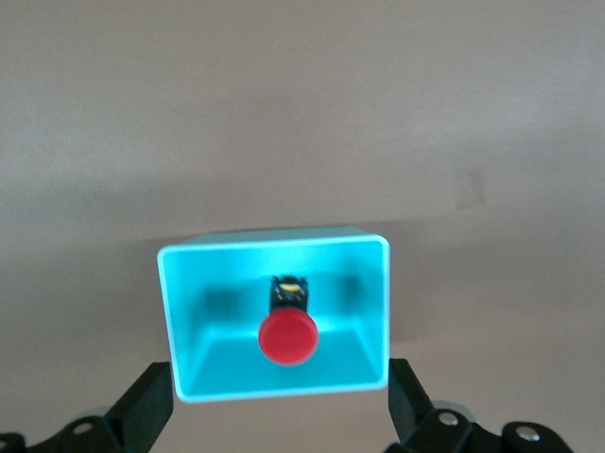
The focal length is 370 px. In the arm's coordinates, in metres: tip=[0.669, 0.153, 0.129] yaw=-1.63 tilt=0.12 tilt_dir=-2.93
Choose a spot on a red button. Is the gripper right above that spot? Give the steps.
Red button: at (288, 338)
Where the gripper would land: (285, 301)
Offset right in the image: about 0.001 m
Offset up in the image: about -0.017 m
Image right, in the arm's axes = (cos(yaw), sin(yaw)) = (cos(-1.63), sin(-1.63)) = (-0.059, -0.998)
Image up, in the arm's axes = (-sin(yaw), cos(yaw)) = (0.998, -0.059)
Move = offset right * image right + offset up * image up = 0.001 * (-0.059, -0.998) + (-0.017) * (0.998, -0.059) = (-0.017, 0.000) m
Target = tip + move = (0.669, 0.153) + (-0.017, 0.000) = (0.652, 0.153) m
Length of the move = sqrt((-0.017)^2 + 0.000^2) = 0.017 m
Lined up (within 0.02 m)? 0.017 < 0.02, so yes
